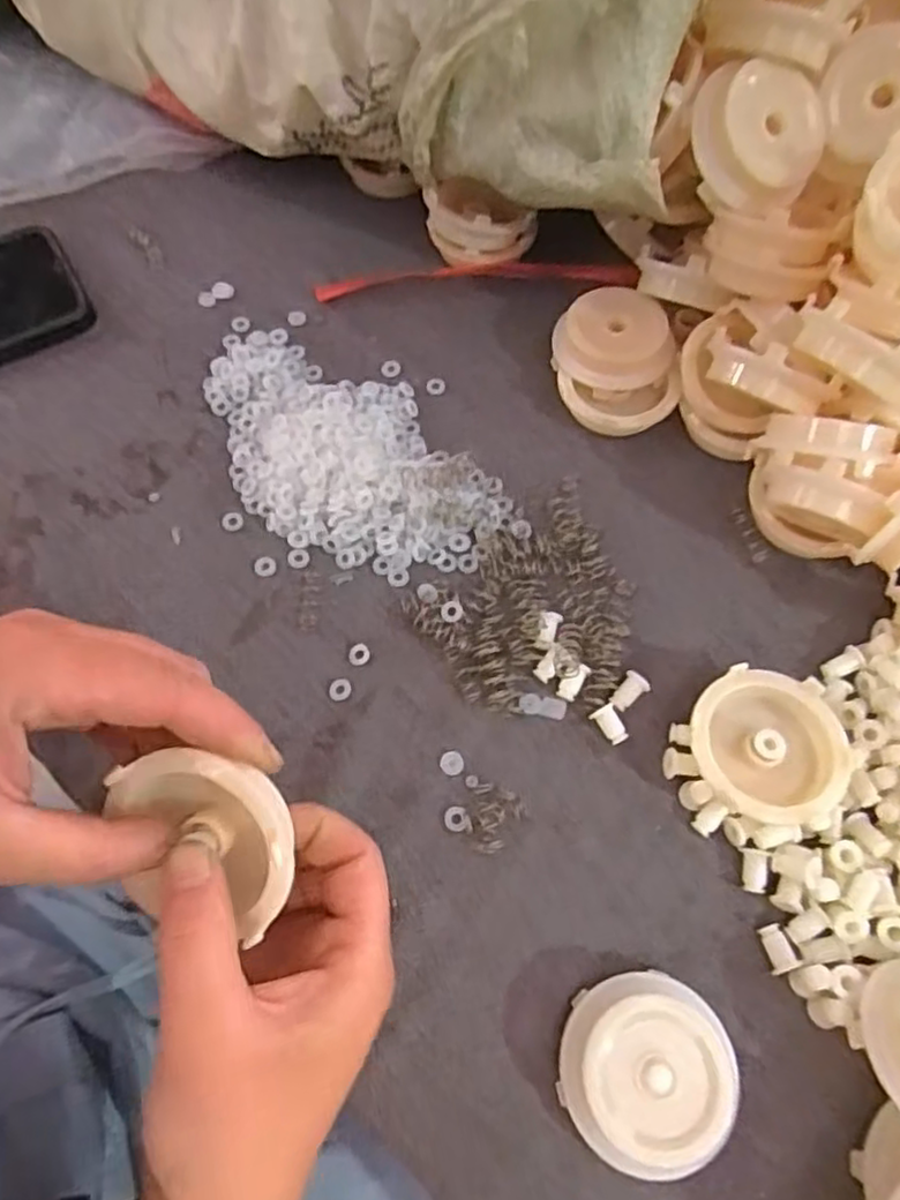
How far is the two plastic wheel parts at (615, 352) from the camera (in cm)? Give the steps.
Endpoints: (615, 287), (615, 437)
Real size: about 7.4 cm
Apparent size = 437 - 287 = 150 px
Focal length: about 750 px
Depth = focal length * real size / apparent size = 750 * 7.4 / 150 = 37.0 cm
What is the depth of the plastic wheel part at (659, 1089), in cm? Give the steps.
Endpoints: (648, 970), (647, 1182)
Real size: about 7.1 cm
Apparent size = sqrt((648 - 647)^2 + (1182 - 970)^2) = 212 px
Depth = focal length * real size / apparent size = 750 * 7.1 / 212 = 25.1 cm
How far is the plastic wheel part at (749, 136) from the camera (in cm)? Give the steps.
Endpoints: (757, 58), (757, 214)
Real size: about 6.4 cm
Apparent size = 214 - 58 = 156 px
Depth = focal length * real size / apparent size = 750 * 6.4 / 156 = 30.8 cm
